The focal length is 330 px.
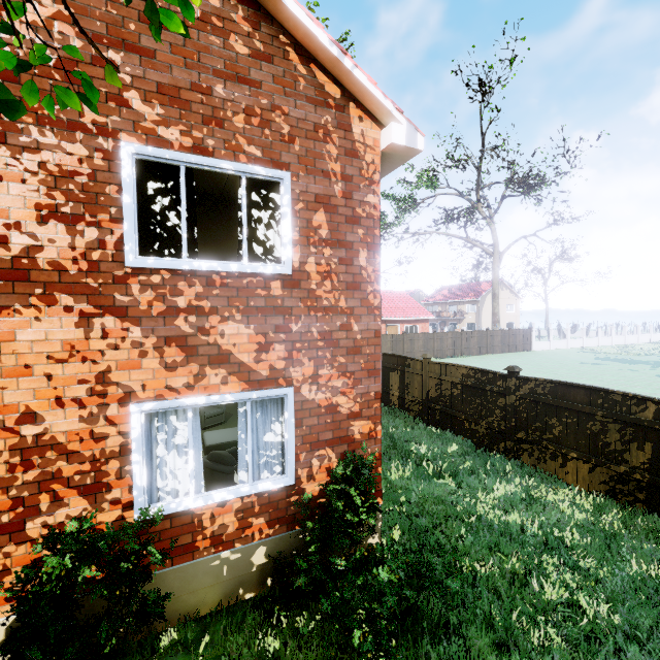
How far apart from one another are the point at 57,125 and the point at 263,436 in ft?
14.3

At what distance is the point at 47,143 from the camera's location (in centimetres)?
348

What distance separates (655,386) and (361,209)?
21401 mm

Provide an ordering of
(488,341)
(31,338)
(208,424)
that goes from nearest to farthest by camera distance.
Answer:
1. (31,338)
2. (208,424)
3. (488,341)

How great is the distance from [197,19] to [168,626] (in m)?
7.47

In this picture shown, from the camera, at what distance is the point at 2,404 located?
339cm

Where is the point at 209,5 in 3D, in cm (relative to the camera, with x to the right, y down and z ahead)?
(-149, -403, 410)

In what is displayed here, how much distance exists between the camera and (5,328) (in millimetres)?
3383

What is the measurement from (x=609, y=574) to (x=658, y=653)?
4.77ft

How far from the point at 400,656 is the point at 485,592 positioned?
182cm

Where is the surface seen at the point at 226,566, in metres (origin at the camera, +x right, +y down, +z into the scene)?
(-1.38, 3.16, 4.41)

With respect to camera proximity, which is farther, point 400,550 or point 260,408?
point 400,550

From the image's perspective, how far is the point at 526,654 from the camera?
145 inches

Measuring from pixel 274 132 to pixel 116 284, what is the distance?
9.33 feet

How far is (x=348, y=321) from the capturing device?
507 centimetres

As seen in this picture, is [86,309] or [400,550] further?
[400,550]

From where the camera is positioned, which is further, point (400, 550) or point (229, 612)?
point (400, 550)

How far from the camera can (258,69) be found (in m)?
4.38

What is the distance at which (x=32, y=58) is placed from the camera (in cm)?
182

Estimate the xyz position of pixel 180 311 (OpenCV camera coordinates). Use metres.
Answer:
(-1.84, -0.22, 4.07)

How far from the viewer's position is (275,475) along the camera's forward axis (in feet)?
15.8

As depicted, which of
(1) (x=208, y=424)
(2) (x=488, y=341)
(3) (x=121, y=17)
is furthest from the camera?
(2) (x=488, y=341)

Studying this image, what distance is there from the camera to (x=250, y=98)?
14.3 ft
